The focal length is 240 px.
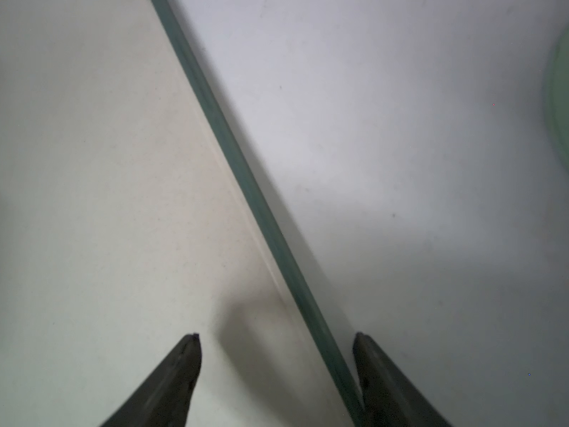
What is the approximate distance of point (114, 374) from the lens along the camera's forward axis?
0.117m

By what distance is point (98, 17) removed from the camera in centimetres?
13.4

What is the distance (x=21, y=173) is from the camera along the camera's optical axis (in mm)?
138

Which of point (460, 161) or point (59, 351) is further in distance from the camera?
point (59, 351)

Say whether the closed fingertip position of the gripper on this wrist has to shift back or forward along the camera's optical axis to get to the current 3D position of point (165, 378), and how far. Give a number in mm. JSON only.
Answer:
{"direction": "back", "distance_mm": 25}

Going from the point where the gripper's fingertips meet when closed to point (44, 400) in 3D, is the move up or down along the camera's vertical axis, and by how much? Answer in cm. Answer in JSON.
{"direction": "down", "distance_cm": 4.7}

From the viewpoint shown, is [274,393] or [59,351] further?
[59,351]

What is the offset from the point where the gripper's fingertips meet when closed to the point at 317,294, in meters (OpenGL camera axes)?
(0.020, 0.019, -0.007)

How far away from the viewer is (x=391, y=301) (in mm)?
97

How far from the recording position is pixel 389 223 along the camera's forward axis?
99mm

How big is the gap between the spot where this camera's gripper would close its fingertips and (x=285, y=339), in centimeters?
1.0

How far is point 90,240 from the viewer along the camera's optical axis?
0.124 meters

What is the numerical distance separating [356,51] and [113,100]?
0.130 metres

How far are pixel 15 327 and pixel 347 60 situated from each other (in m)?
0.229

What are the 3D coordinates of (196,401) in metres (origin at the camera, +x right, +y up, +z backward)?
(-0.041, -0.081, -0.109)

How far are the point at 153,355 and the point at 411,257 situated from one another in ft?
0.410

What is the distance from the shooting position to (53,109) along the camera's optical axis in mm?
136

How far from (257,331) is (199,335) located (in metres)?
0.025

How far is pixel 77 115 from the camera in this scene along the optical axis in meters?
0.132

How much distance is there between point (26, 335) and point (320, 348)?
0.558 feet

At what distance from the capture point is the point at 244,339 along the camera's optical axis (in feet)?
0.350

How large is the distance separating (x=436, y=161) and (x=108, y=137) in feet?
0.528

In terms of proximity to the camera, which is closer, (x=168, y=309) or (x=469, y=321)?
(x=469, y=321)

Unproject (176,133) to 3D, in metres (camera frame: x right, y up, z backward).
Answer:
(-0.055, 0.038, -0.118)

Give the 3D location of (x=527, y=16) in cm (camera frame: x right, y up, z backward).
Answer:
(9.1, 7.0, -9.7)
